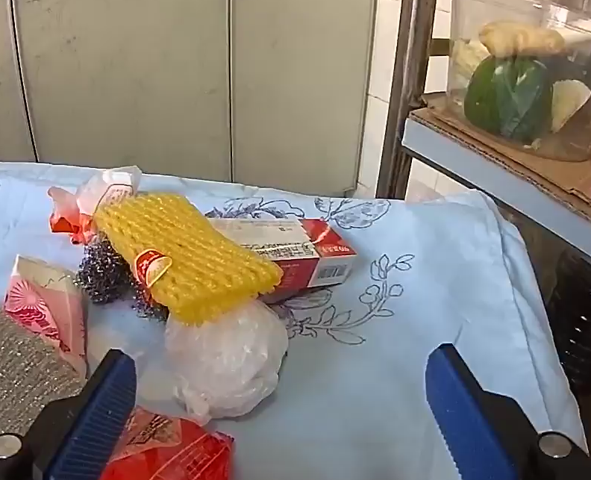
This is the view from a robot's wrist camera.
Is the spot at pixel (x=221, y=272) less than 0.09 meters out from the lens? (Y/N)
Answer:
N
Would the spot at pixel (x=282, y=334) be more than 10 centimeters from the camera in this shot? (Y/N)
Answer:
Y
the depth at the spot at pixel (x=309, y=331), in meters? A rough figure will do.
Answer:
0.27 meters
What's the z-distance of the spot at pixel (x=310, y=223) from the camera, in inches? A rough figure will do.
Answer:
12 inches
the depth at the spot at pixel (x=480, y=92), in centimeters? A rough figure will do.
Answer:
42 centimeters
